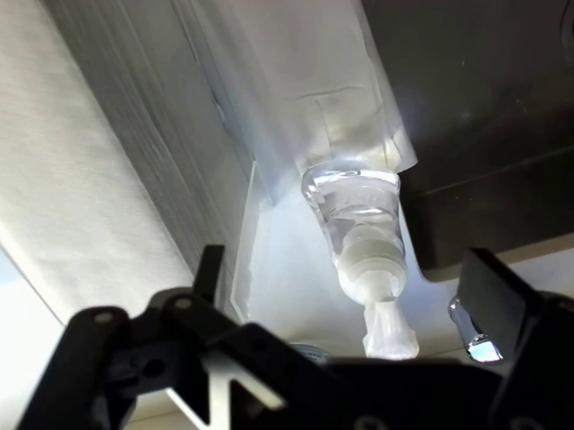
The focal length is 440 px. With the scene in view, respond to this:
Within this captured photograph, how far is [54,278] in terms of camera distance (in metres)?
0.205

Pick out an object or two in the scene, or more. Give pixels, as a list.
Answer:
- clear bottle (366, 239)

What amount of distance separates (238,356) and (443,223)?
0.482 meters

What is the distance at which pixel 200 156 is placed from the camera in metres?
0.266

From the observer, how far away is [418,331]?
46.5 centimetres

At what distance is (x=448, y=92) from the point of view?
1.683 ft

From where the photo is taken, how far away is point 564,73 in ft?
1.658

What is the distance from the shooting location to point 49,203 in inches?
7.27

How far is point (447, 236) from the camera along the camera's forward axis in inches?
19.75

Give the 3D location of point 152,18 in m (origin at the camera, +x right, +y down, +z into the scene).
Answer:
(-0.078, -0.115, 0.252)

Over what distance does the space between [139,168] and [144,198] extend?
13 mm

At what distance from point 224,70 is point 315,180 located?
11.1cm

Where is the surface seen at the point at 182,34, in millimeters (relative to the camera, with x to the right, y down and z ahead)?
(-73, -125, 301)

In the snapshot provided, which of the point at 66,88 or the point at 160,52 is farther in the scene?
the point at 160,52

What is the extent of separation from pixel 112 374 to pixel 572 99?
58.3 centimetres

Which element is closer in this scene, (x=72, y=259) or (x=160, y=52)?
(x=72, y=259)

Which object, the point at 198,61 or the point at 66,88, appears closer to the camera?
the point at 66,88

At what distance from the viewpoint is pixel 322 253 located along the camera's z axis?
416mm
